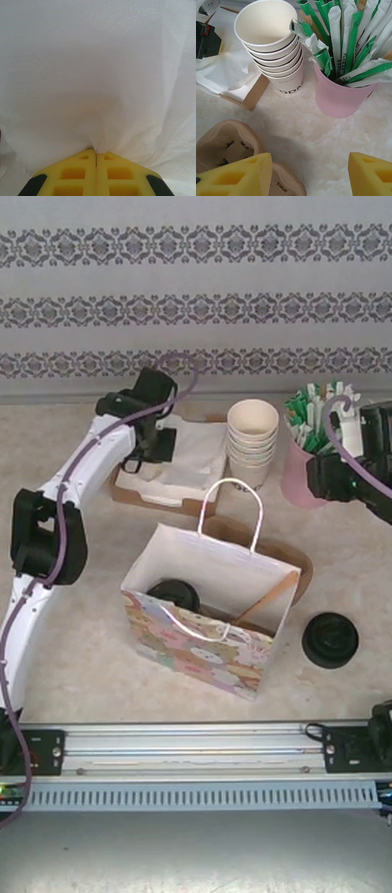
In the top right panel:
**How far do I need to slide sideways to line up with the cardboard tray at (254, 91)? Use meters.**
0.119 left

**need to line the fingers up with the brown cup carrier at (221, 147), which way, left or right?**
left

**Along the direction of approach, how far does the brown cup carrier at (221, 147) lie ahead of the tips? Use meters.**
0.169

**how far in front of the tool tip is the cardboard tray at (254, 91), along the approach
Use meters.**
0.253

